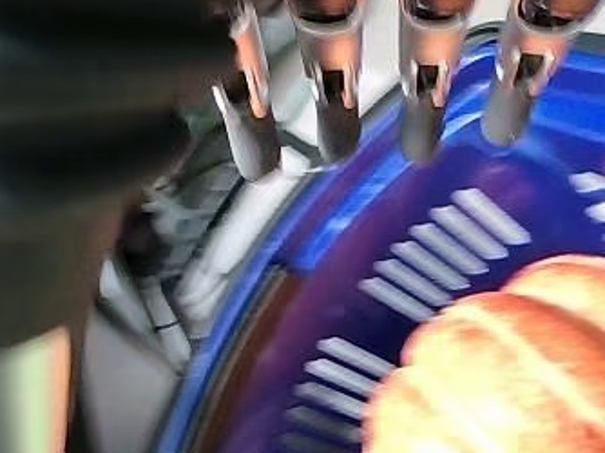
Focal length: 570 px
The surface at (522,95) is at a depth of 14.7 cm.
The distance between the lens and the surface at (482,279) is 34.0 cm.
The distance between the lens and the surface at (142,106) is 5.9 cm.
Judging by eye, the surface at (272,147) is 16.4 cm from the camera.
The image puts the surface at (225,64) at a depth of 6.6 cm.
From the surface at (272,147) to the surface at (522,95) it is 6.7 cm.
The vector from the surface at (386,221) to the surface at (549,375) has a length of 13.2 cm.
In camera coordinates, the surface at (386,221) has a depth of 31.8 cm.
